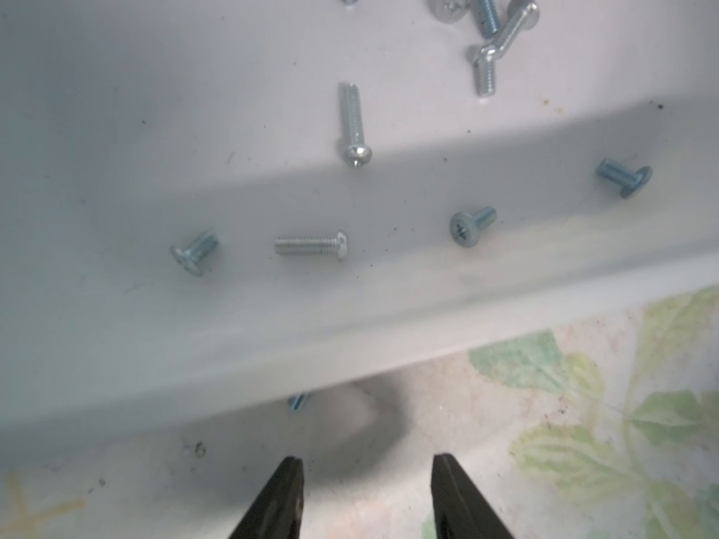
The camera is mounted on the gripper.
(1) How far should the hand move laterally to line up with the long screw at pixel (289,245)?
Solution: left by 0.027 meters
(2) How far should the hand move laterally to line up with the small screw at pixel (202,245)?
Solution: left by 0.053 meters
(3) how far forward along the tool axis is the small screw at pixel (202,245) relative to the finger tips
Solution: about 0.029 meters
(4) The long screw at pixel (289,245) — how far ahead of the fingertips along the approach axis?
Solution: about 0.032 meters
